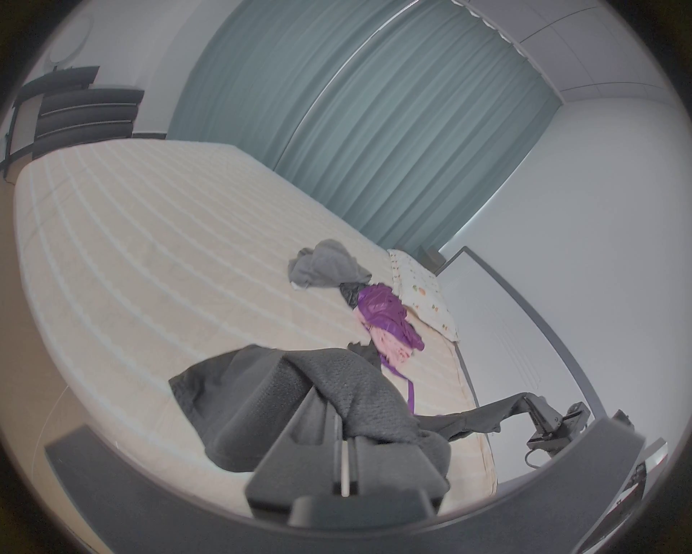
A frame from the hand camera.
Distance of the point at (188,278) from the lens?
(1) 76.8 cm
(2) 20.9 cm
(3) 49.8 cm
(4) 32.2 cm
(4)
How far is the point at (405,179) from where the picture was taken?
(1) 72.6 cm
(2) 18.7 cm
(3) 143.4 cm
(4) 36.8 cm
(3)
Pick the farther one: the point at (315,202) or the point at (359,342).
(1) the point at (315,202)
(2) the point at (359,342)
(1)
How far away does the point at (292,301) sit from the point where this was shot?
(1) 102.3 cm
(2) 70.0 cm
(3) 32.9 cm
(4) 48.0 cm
(4)
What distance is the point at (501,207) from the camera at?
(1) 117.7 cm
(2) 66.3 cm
(1)
